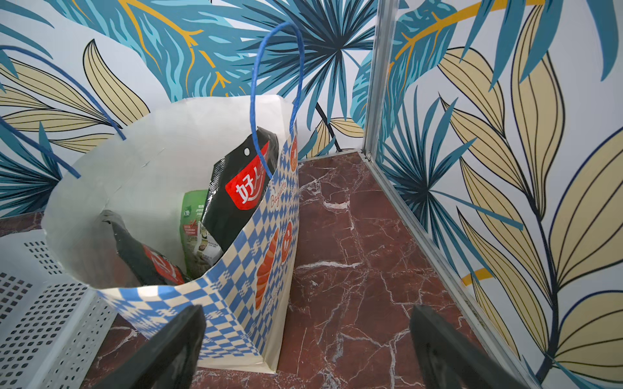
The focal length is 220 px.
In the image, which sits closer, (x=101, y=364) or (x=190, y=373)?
(x=190, y=373)

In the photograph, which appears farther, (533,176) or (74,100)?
(74,100)

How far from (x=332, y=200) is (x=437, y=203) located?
0.235 meters

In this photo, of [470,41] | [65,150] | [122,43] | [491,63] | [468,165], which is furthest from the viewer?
[65,150]

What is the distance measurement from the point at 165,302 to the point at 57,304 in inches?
18.81

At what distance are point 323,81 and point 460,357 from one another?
613 mm

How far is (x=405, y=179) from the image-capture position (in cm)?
58.1

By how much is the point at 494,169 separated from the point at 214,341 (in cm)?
42.9

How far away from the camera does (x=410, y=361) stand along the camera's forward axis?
32.2 cm

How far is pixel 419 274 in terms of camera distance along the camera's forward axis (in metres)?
0.412

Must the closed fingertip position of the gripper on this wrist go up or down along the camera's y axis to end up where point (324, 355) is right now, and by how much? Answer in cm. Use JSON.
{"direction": "down", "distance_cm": 18.4}

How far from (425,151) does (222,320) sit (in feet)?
1.576

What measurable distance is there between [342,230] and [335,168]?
212 mm

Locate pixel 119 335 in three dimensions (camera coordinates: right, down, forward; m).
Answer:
(-0.316, 0.228, 0.370)

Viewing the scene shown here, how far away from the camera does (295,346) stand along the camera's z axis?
0.345 m

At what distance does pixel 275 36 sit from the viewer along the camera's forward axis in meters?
0.505

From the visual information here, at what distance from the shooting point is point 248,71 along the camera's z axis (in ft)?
1.763

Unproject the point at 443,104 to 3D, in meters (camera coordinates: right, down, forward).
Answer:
(0.254, -0.149, 0.403)

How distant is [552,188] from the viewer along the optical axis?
263 mm

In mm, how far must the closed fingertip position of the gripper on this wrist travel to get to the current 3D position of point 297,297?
328

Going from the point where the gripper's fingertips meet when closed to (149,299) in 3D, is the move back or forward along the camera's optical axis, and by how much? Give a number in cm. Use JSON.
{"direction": "forward", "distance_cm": 4.1}

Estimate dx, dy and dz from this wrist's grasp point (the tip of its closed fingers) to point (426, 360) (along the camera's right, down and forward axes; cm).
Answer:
(4.7, 1.1, -0.9)

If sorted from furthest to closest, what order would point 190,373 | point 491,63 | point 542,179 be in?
point 491,63, point 542,179, point 190,373

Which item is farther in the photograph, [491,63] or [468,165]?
[468,165]

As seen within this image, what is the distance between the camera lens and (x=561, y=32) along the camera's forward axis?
23.0cm

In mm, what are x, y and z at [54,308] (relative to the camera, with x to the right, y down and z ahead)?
(-462, 201, 402)

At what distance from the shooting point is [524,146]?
28.4 cm
